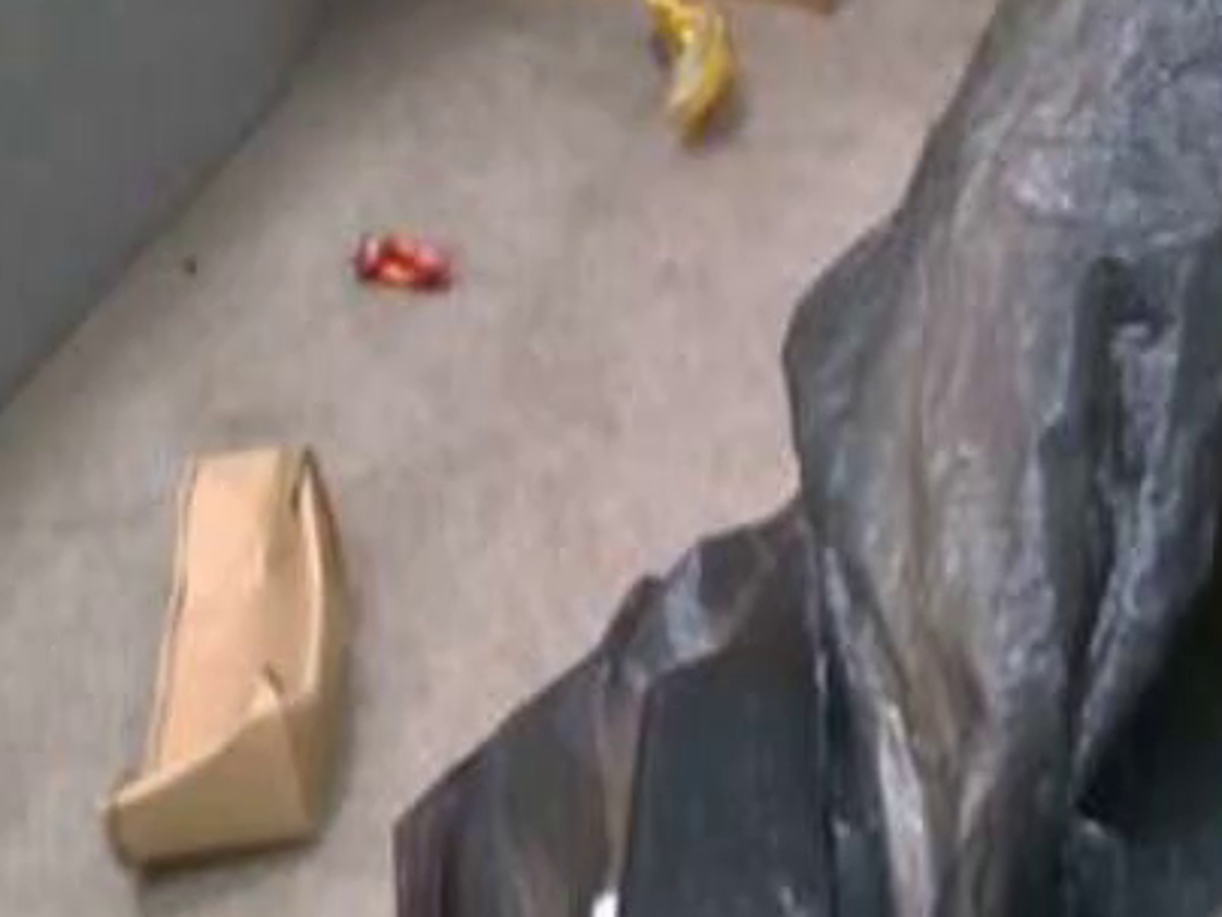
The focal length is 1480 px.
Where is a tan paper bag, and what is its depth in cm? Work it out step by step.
Pixel: (249, 682)
Opposite edges: (161, 645), (343, 688)
Size in pixels = √((343 - 161)² + (688 - 645)²) = 187 px
Actual size ≈ 8.3 cm
Distance = focal length · actual size / size in pixels = 1480 · 8.3 / 187 = 65.7 cm
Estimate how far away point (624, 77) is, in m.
1.190
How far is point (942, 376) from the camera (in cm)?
12.2
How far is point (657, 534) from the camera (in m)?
0.819
